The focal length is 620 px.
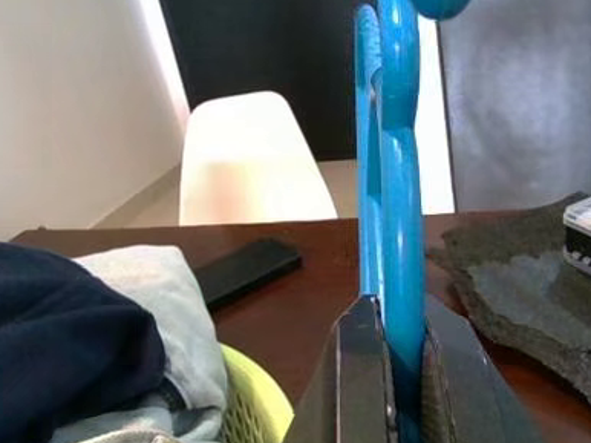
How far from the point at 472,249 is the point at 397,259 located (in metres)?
0.469

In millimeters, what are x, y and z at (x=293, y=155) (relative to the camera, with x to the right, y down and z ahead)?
(-1, -122, 1155)

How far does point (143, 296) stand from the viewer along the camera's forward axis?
1.164 ft

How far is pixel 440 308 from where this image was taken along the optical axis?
93 mm

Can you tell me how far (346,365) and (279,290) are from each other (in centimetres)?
49.9

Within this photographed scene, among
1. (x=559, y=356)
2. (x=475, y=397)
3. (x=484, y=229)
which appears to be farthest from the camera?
(x=484, y=229)

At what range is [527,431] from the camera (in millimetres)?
71

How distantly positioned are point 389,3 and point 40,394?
0.198m

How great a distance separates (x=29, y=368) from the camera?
0.230m

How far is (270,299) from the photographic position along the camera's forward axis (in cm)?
56.3

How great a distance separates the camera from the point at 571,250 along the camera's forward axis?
1.542ft

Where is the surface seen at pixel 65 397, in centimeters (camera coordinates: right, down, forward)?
(-8.6, 6.6, 23.8)

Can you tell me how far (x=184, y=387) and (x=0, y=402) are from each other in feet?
0.354

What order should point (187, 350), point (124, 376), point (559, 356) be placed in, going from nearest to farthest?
point (124, 376), point (187, 350), point (559, 356)

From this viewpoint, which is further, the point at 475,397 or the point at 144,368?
the point at 144,368

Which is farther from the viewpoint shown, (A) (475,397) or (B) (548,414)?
(B) (548,414)

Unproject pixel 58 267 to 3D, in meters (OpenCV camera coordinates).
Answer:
(-0.106, 0.021, 0.287)

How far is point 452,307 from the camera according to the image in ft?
1.600

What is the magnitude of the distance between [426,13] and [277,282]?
0.512 metres

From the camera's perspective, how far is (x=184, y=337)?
33.4 centimetres

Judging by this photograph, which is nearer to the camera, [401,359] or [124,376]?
[401,359]

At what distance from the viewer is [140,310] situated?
28.3 centimetres
